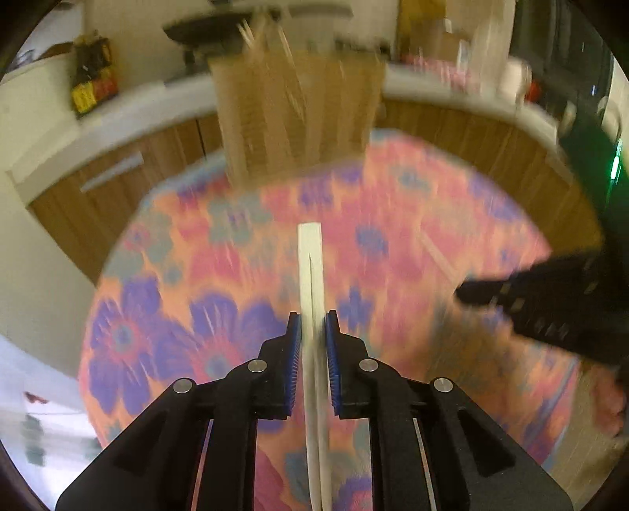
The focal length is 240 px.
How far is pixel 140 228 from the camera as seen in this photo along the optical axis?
218 millimetres

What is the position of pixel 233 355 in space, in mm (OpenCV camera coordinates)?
(-58, 67, 156)

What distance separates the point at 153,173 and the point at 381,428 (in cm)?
46.0

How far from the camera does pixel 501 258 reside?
0.736 ft

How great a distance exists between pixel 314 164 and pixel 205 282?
0.182 metres

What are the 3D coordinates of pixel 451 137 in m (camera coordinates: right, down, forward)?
(0.418, -0.376, 0.582)

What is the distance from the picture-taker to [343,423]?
0.133m

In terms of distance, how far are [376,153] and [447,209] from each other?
0.137m

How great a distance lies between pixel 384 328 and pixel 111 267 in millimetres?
270

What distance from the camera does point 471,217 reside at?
26.0 cm

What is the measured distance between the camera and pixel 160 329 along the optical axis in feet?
0.525

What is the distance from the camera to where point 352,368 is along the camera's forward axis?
0.259 feet

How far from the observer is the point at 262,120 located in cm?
20.1

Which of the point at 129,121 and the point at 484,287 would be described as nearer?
the point at 484,287

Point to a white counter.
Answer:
[130, 114]

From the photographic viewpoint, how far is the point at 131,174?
1.023 ft

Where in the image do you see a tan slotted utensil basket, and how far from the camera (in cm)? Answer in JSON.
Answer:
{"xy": [295, 114], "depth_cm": 21.0}

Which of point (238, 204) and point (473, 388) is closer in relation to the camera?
point (473, 388)
